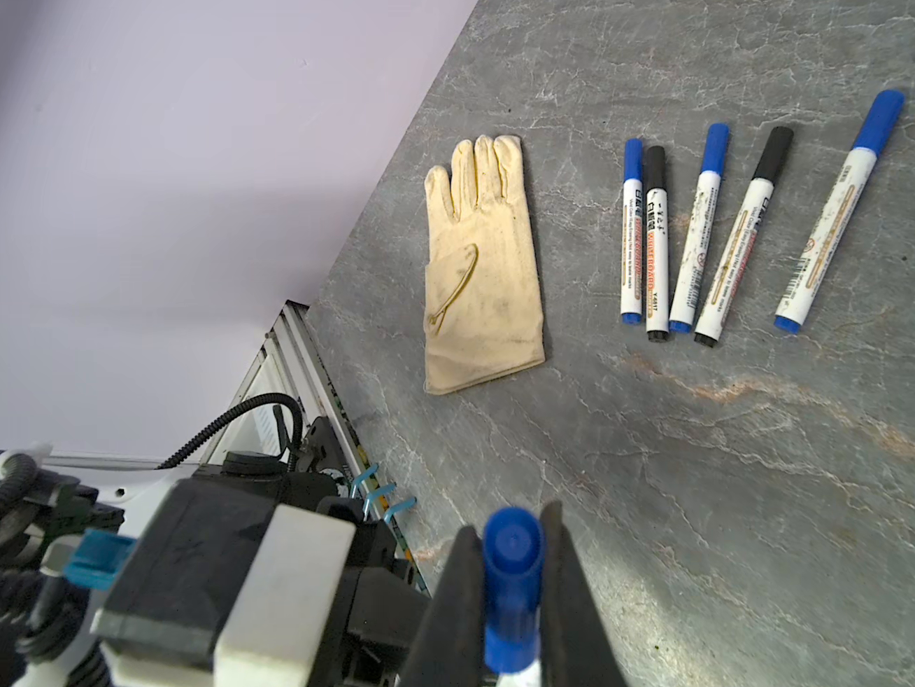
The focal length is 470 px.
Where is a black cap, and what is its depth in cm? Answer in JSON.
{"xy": [777, 143], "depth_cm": 29.5}
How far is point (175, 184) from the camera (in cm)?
54.7
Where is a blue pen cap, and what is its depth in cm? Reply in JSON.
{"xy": [717, 139], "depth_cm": 32.2}
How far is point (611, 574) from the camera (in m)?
0.294
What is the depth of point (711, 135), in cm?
32.5
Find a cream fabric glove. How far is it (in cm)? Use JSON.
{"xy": [483, 303], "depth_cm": 42.7}
